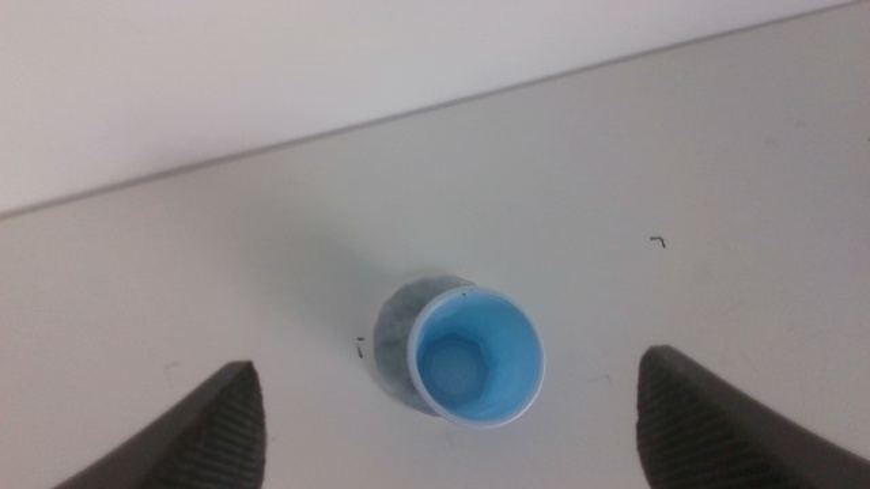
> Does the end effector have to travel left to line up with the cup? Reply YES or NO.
NO
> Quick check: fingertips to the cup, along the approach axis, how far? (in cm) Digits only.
24.2
